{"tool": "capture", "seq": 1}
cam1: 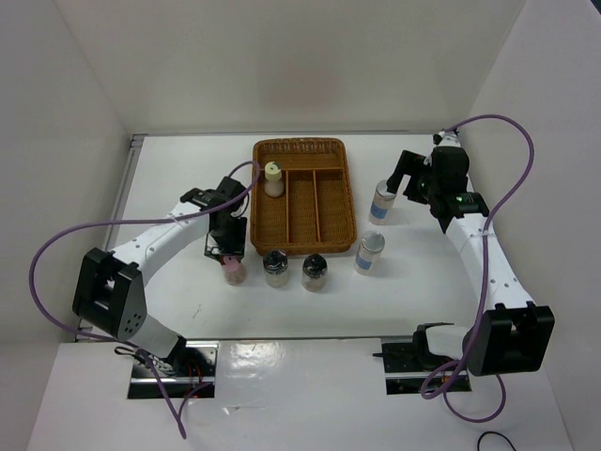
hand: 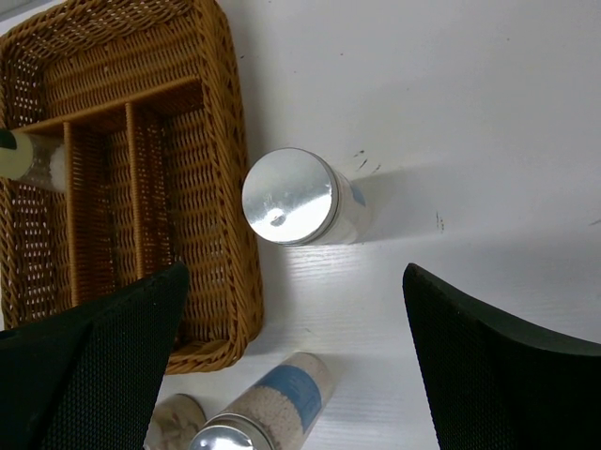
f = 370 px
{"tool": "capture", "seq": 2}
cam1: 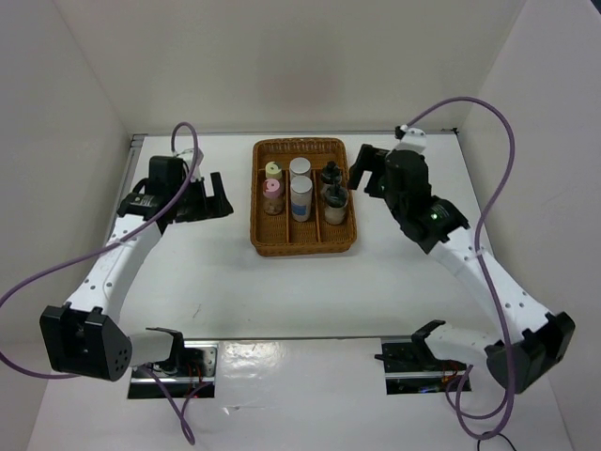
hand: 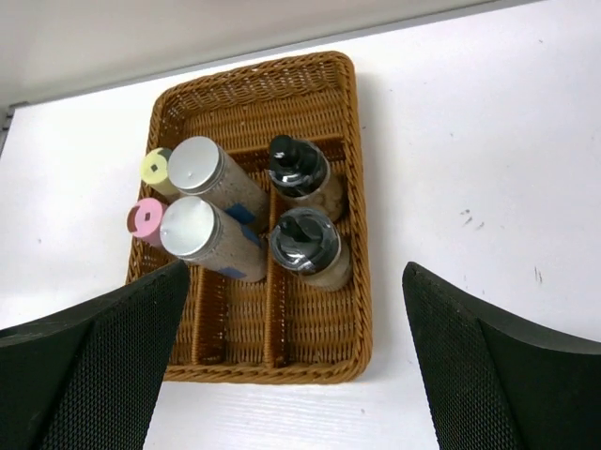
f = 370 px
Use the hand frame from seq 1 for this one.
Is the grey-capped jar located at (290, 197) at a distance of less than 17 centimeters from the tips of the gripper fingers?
Yes.

